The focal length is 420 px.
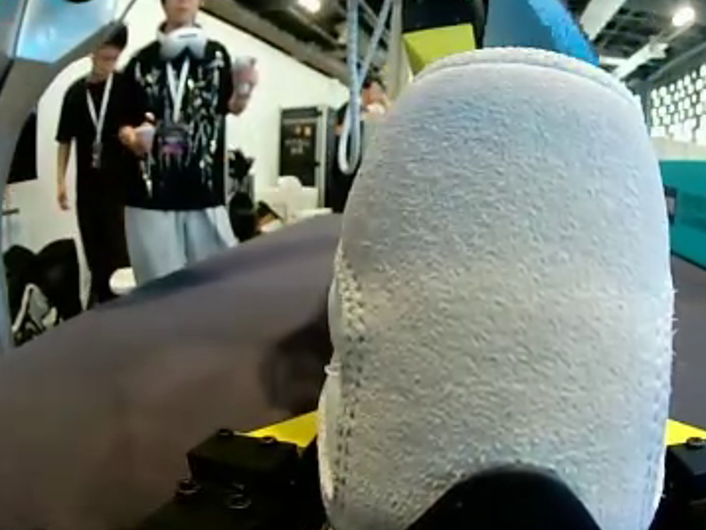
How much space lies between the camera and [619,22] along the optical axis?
16.605 ft

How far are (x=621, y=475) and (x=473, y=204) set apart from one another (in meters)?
0.050

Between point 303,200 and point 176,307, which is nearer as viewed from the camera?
point 176,307

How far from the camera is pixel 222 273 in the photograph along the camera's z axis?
0.446m

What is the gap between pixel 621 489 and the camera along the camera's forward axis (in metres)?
0.049

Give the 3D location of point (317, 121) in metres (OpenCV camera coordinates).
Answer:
(-0.461, -1.567, 4.476)

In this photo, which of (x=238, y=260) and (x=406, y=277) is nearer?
(x=406, y=277)

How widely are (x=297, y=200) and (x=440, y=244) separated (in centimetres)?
428.1

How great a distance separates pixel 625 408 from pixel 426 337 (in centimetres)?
3.3

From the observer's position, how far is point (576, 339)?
53mm

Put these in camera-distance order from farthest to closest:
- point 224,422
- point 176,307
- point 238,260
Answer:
1. point 238,260
2. point 176,307
3. point 224,422

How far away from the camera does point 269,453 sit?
0.283ft

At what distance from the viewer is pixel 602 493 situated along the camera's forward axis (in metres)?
0.049

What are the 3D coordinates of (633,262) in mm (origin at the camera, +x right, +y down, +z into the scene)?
(44, 0, 55)

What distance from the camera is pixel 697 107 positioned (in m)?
4.704

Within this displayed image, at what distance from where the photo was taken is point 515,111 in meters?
0.062

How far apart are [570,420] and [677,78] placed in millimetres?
7969

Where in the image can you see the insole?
(536, 16)
